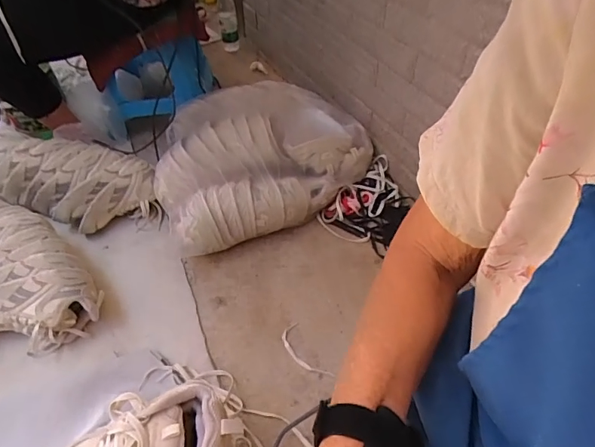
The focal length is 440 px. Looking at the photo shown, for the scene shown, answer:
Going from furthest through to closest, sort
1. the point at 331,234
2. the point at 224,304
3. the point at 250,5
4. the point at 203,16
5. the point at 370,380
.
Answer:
1. the point at 203,16
2. the point at 250,5
3. the point at 331,234
4. the point at 224,304
5. the point at 370,380

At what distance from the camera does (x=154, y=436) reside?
1.561 feet

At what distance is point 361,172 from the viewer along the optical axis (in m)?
1.138

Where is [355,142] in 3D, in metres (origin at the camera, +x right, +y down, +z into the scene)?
(0.148, -0.206, 1.108)

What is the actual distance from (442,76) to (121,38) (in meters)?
0.819

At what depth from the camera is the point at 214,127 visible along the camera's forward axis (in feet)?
3.497

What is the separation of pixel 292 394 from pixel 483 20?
70.1cm

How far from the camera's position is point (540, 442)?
0.226 m

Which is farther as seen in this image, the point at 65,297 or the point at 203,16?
the point at 203,16

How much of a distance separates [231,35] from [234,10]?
92 millimetres

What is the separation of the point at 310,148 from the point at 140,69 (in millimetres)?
847

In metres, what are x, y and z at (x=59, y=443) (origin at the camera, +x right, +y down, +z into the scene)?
(-0.386, 0.358, 0.708)

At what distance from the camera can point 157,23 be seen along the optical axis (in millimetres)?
1061

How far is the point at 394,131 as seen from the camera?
1.046m

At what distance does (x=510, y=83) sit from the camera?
218 millimetres

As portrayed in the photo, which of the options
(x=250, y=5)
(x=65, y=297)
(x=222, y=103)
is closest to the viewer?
(x=65, y=297)

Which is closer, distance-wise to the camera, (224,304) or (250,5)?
(224,304)

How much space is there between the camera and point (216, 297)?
91.8 centimetres

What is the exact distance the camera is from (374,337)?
0.301 metres

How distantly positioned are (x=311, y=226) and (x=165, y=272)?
0.350 metres

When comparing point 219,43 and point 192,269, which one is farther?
point 219,43

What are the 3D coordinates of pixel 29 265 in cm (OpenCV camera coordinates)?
(-49.5, 7.8, 81.0)

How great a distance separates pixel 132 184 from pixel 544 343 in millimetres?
962
